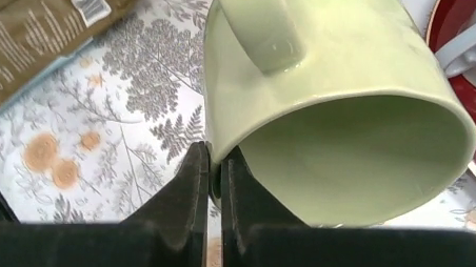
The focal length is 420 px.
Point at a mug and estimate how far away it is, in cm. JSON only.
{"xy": [326, 85], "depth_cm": 10.7}
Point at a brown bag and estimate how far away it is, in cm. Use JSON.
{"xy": [1, 24], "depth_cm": 43.6}
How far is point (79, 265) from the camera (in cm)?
3.2
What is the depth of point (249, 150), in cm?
17.3
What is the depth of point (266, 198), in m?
0.092
